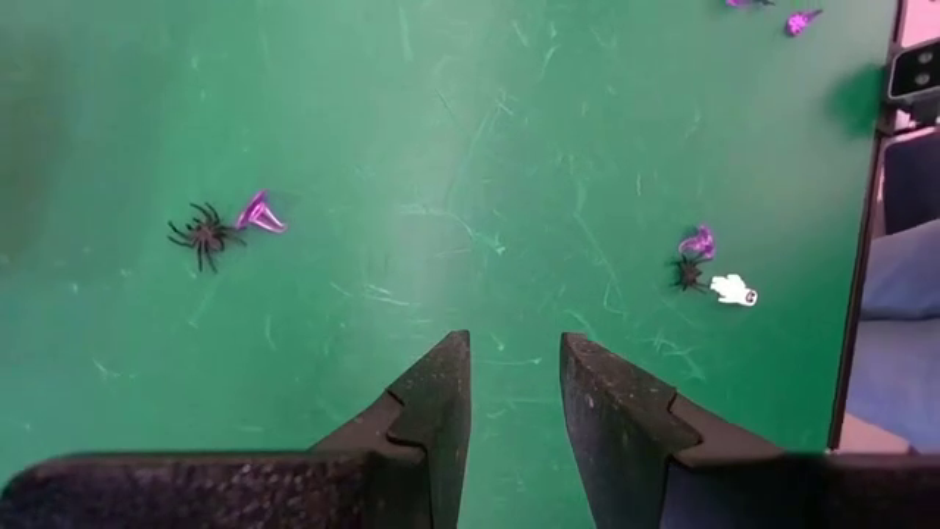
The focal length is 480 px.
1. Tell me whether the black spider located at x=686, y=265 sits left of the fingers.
No.
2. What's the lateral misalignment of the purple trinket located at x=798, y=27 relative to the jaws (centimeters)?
Right: 24.0 centimetres.
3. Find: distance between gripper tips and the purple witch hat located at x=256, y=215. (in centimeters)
18.7 centimetres.
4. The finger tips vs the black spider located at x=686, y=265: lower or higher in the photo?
Lower.
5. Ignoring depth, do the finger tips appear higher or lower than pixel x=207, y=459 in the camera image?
Higher.
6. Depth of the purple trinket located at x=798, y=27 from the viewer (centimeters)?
36.5 centimetres.
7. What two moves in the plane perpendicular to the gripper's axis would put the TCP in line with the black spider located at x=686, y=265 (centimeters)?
Right: 13.7 centimetres / down: 5.5 centimetres.
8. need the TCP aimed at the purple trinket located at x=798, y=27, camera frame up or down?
Up.
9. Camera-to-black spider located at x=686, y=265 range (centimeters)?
33.1 centimetres.
